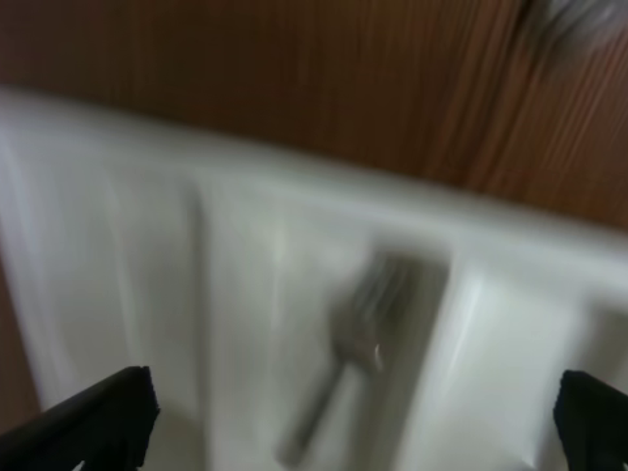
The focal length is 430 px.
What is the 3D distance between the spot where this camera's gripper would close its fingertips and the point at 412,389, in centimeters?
15.7

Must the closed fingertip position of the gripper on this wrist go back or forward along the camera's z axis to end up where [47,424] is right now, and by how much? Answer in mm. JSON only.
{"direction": "back", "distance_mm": 24}

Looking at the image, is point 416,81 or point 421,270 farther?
point 421,270

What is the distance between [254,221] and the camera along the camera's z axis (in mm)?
229

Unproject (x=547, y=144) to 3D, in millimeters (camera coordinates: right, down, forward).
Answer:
(95, -37, 164)

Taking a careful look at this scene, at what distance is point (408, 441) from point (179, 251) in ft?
0.582

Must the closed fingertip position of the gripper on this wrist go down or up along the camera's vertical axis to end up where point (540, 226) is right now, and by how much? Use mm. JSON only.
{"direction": "up", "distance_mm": 38}

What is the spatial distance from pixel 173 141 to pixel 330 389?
0.551 ft

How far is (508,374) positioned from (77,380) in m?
0.294

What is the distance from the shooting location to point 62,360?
31.8cm

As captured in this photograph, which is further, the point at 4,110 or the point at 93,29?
the point at 4,110

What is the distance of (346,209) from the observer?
20.8 centimetres

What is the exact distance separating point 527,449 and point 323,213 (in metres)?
0.176

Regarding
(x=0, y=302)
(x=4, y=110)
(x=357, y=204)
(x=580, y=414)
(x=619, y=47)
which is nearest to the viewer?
(x=580, y=414)

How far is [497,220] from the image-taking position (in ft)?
0.600

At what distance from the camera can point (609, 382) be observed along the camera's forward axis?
19.3cm

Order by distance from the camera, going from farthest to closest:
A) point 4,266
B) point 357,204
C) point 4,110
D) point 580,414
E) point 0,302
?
point 0,302, point 4,266, point 4,110, point 357,204, point 580,414

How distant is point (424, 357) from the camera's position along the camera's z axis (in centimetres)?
22.3

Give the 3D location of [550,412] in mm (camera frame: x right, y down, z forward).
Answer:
(125, 94, 214)

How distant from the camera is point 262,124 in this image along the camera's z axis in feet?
0.673

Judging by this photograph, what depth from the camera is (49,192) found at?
0.909 feet

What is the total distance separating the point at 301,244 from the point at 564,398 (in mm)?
153

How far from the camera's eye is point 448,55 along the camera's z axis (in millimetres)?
164

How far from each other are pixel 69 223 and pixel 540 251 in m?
0.273

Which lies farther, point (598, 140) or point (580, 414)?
point (598, 140)

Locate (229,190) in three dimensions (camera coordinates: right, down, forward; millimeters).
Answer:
(-43, -24, 226)

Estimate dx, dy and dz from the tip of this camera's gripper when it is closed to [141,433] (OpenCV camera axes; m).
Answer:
(-0.045, 0.008, 0.000)
